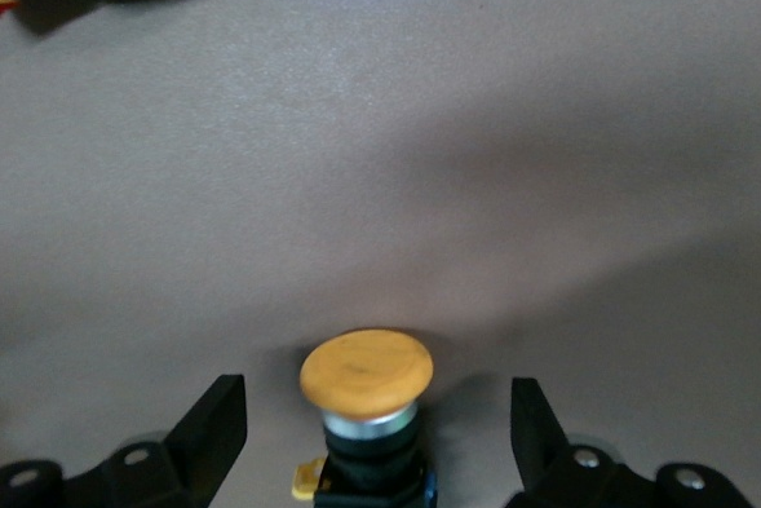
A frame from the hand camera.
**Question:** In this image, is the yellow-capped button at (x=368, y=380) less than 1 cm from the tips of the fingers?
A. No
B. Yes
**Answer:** A

